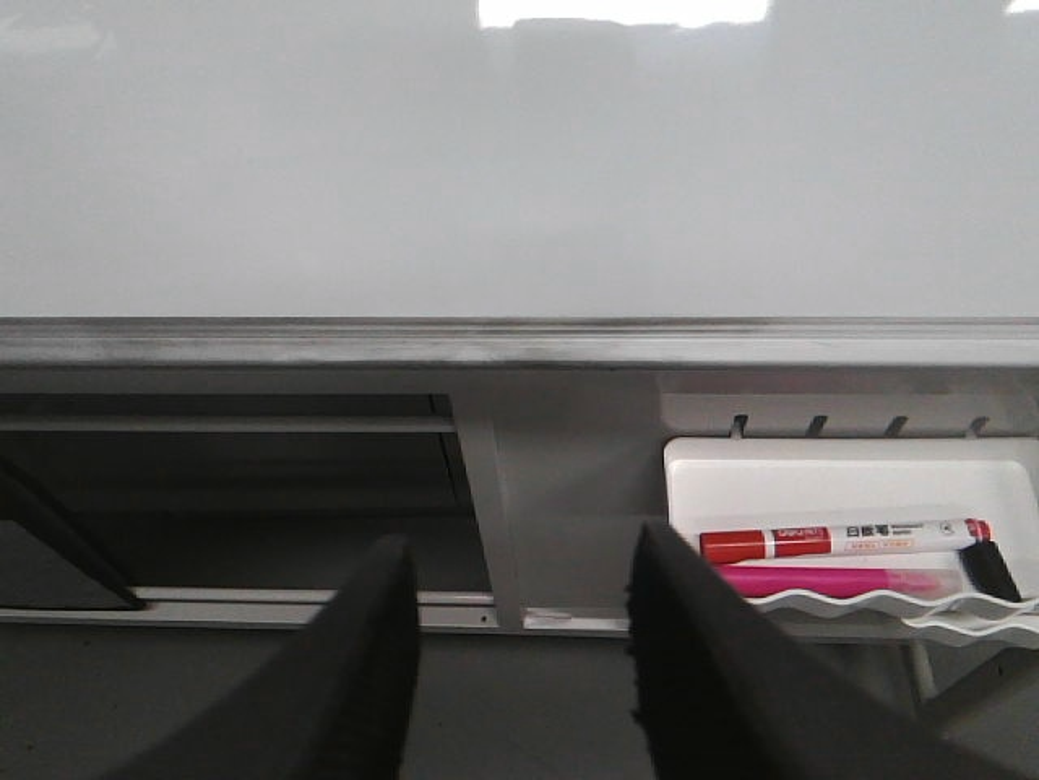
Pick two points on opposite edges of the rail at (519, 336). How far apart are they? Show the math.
Actual size ≈ 1.6 cm
Endpoints: (519, 322), (519, 363)
Size in the image = 363 − 322 = 41 px
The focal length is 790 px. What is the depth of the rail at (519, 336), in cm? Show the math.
Depth = focal length × actual size ÷ size in the image = 790 × 1.6 ÷ 41 = 30.8 cm
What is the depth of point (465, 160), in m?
0.283
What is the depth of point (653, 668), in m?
0.102
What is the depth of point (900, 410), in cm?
40.3
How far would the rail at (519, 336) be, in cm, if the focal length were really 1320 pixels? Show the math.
Depth = focal length × actual size ÷ size in the image = 1320 × 1.6 ÷ 41 = 51.5 cm
